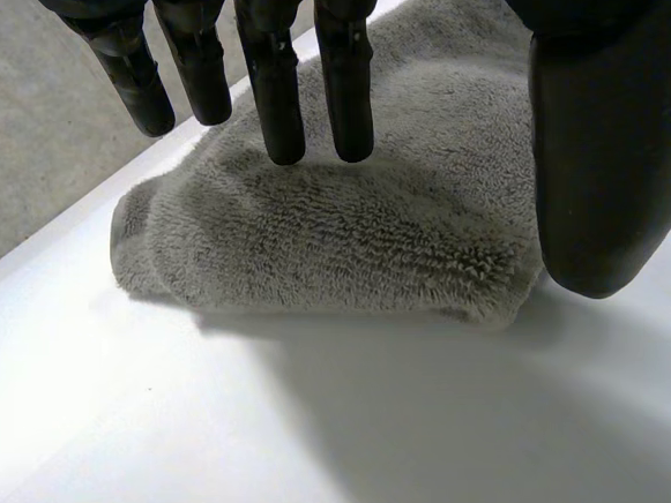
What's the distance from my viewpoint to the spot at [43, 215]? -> 647 millimeters.
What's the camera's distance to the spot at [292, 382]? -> 165 millimeters.
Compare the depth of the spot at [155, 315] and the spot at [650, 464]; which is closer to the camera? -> The spot at [650, 464].
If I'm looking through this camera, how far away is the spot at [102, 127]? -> 657 millimeters.
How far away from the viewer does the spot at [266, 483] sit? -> 140 millimeters.
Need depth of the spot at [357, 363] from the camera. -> 159 millimeters.
